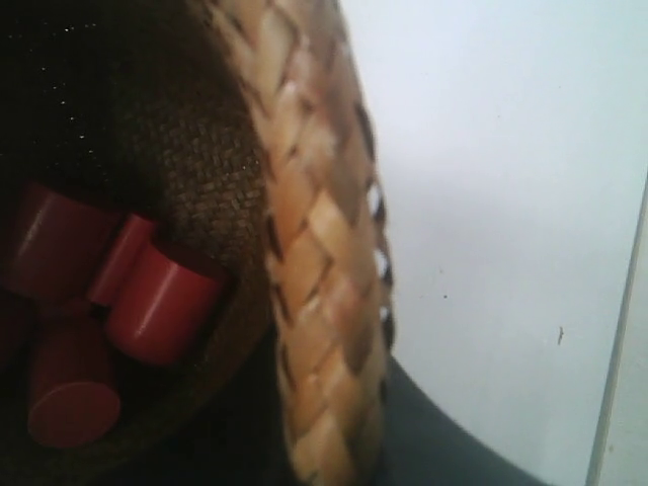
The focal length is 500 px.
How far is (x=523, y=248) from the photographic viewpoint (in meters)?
0.384

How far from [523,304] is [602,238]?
0.090m

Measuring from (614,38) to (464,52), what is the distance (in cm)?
14.5

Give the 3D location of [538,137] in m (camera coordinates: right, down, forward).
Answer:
(0.169, -0.066, 0.395)

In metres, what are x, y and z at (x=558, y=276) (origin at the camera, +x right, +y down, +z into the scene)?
(0.183, 0.044, 0.390)

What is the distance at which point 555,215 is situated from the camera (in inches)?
15.48

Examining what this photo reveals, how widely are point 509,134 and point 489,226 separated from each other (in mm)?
74

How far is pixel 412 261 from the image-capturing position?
0.359 m

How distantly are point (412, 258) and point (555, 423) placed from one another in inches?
6.61

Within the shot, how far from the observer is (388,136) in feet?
1.184

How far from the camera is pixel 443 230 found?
36.7 centimetres

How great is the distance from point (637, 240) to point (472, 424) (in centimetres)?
20.6

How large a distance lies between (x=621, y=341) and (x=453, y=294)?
6.00 inches

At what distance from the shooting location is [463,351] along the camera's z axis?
36.4 centimetres

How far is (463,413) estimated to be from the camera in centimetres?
36.0

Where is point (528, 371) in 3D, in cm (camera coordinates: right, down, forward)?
(15.4, 11.3, 37.7)

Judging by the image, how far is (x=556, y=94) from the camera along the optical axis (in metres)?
0.402

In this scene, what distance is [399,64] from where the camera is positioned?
0.367 metres
